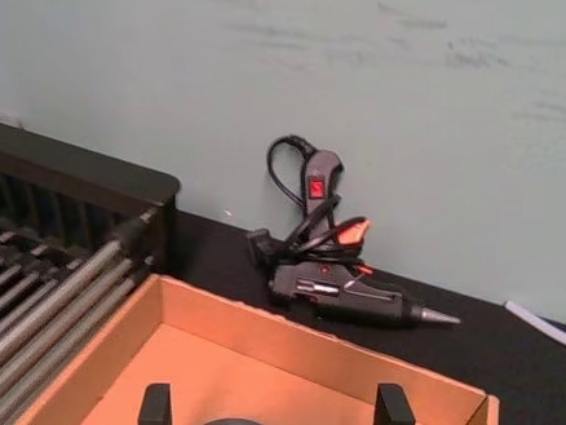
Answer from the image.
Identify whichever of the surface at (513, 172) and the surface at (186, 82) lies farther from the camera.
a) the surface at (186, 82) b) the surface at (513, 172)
a
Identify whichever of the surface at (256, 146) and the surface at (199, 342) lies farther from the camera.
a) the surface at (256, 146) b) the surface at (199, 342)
a
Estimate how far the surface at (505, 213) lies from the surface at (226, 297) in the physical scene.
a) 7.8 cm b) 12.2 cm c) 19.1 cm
c
